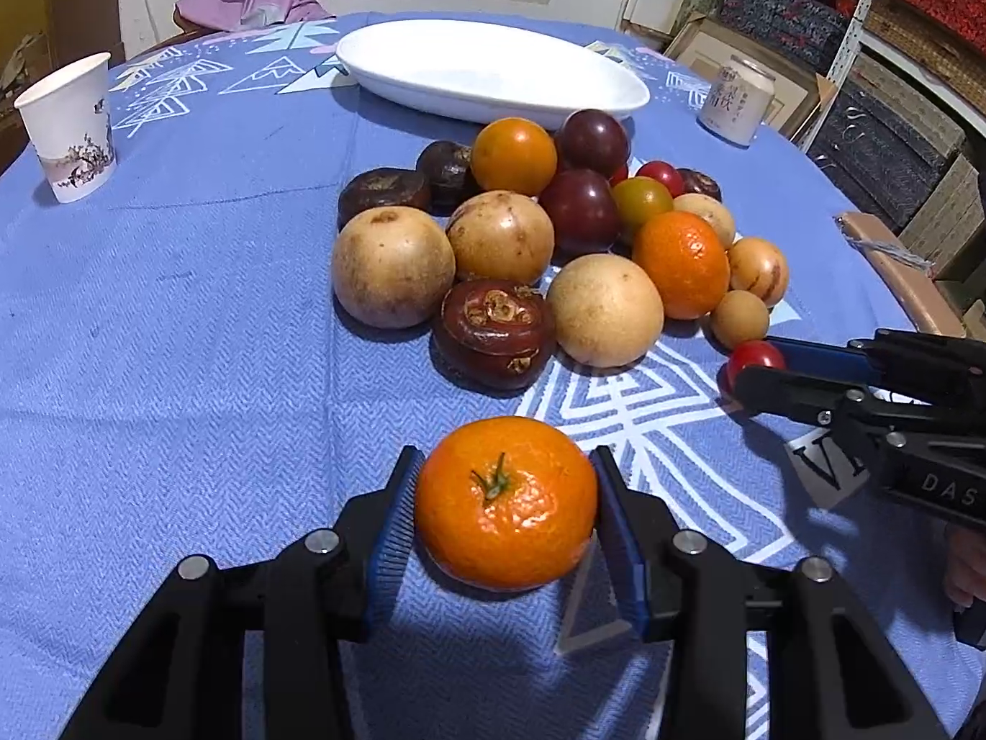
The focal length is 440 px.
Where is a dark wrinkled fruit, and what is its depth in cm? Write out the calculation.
Location: (493, 331)
Endpoints: (436, 315), (553, 351)
Size in the image = √((553 − 436)² + (351 − 315)²) = 122 px
True size ≈ 4.1 cm
Distance from the camera = focal length × true size ÷ size in the image = 440 × 4.1 ÷ 122 = 14.8 cm
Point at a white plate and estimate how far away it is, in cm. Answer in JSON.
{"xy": [473, 71], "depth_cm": 33.8}
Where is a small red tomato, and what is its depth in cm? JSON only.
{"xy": [756, 350], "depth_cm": 16.0}
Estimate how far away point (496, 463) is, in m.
0.09
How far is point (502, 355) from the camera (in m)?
0.14
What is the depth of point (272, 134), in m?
0.23
